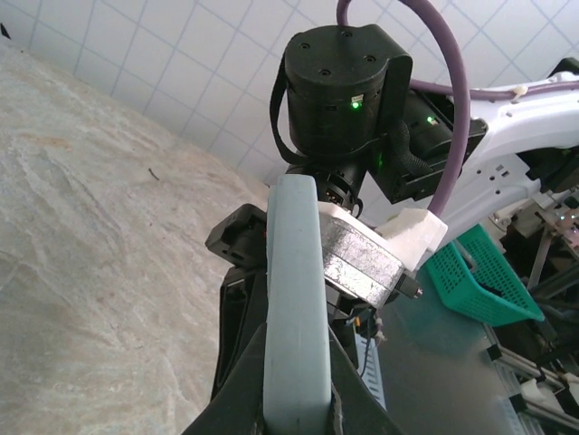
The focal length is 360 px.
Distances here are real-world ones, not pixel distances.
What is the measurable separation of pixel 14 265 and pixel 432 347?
26.36 inches

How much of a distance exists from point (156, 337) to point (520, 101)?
1.375ft

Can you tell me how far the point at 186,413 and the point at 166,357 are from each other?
0.194 ft

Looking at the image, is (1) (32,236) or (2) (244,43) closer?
(1) (32,236)

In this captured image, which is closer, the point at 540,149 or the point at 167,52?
the point at 540,149

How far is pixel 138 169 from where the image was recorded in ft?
1.749

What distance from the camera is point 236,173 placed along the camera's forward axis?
0.685 meters

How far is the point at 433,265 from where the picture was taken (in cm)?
86.7

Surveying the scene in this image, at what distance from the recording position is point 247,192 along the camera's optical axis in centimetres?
66.3

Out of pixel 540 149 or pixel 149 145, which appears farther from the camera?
pixel 149 145

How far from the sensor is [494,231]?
4.132ft

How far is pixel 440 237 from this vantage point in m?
0.167

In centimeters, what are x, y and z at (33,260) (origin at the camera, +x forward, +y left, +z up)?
(35.5, 25.8, -4.2)

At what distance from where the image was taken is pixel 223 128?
2.363ft

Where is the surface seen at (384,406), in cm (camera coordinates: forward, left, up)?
(50.2, -13.7, -26.6)

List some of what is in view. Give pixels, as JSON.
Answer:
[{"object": "green basket", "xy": [475, 273]}]

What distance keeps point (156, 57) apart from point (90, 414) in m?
0.576

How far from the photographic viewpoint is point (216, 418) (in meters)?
0.054
